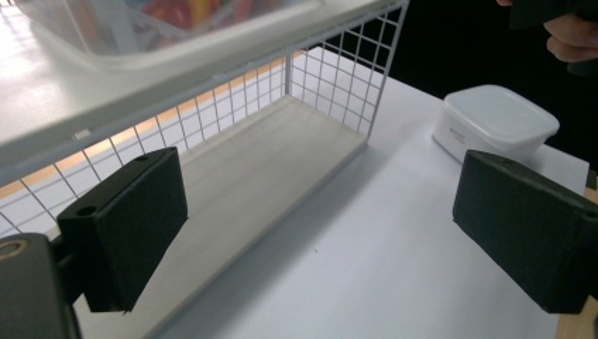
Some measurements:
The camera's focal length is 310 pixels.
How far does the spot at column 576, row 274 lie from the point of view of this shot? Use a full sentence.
Looking through the camera, the spot at column 576, row 274 is about 0.06 m away.
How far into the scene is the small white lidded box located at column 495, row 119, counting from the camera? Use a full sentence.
The z-distance from the camera to the small white lidded box located at column 495, row 119 is 0.38 m.
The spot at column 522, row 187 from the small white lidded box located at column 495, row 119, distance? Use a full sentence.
The actual distance between the spot at column 522, row 187 and the small white lidded box located at column 495, row 119 is close to 0.37 m.
